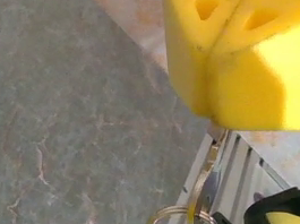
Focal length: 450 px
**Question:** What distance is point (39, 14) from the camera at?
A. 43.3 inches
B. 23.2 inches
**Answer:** B

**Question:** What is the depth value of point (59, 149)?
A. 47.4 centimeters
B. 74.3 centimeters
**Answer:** A

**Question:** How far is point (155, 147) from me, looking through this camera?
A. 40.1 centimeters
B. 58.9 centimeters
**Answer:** B

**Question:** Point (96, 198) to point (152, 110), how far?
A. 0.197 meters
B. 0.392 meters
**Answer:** A

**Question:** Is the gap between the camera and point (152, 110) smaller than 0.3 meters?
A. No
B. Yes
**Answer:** A

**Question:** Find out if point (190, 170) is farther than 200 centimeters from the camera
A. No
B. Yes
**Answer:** A

